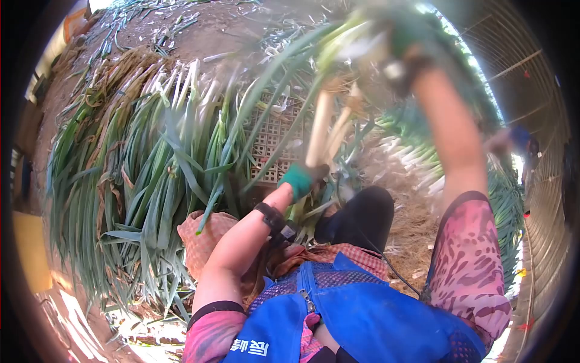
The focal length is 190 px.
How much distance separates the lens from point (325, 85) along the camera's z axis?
1.074 feet

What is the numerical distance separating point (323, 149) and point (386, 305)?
339mm

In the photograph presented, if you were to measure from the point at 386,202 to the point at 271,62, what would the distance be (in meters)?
1.054

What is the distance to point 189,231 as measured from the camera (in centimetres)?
34.9

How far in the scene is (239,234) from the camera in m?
0.309

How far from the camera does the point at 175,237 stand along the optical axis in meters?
0.458

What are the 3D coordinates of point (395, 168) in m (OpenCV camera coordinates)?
(0.530, -0.095, 0.867)

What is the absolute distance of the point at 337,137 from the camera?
41.1 cm

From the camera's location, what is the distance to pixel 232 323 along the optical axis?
176 millimetres

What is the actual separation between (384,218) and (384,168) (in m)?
0.497

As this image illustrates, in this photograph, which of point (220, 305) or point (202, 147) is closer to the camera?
point (220, 305)

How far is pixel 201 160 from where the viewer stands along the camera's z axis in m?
0.536

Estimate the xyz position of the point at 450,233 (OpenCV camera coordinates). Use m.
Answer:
(0.191, 0.058, 0.161)

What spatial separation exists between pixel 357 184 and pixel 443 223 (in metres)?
0.853

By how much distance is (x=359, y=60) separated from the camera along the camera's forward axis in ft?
0.899

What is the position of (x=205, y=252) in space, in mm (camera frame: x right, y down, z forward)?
(-177, 133, 327)

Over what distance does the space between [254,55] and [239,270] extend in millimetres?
1154

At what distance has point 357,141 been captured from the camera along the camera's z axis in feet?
3.321

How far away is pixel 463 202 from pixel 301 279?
10.14 inches
